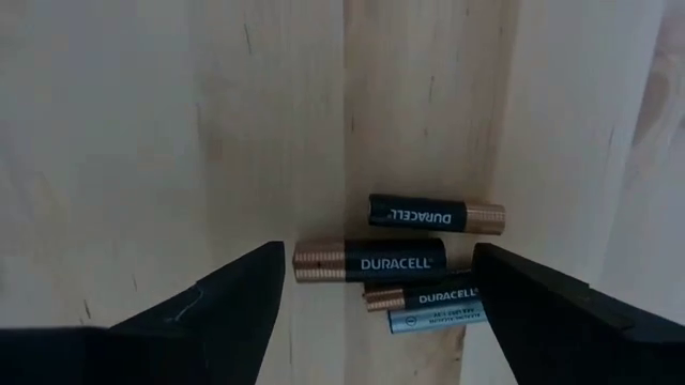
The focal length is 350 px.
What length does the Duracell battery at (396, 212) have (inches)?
1.7in end to end.
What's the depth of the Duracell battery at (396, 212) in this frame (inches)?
4.2in, roughly.
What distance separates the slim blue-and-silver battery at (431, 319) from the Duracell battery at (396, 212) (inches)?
It's about 1.5in.
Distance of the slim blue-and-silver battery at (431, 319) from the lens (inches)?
The depth is 4.5in.
